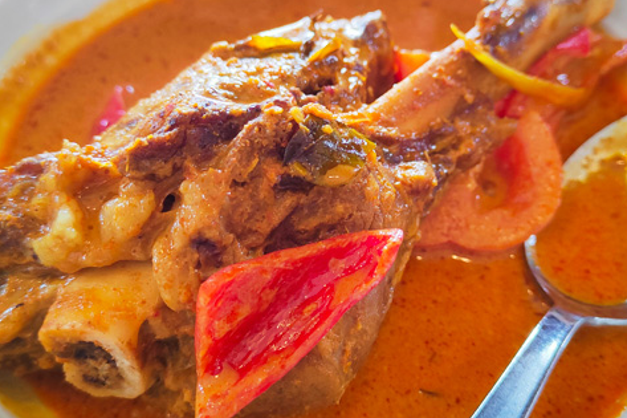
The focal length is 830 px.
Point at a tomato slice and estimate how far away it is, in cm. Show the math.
Position in the image: (279, 315)
Opposite edges: (196, 397), (400, 230)
Size in the image = sqrt((400 - 196)**2 + (397 - 230)**2) = 264 px
Actual size ~ 5.9 cm
Distance from the camera = focal length * actual size / size in the image = 830 * 5.9 / 264 = 18.5 cm
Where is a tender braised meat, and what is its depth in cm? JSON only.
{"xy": [244, 174], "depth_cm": 18.1}
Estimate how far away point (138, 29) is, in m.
0.30
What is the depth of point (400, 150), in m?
0.23
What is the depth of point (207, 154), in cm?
18.4
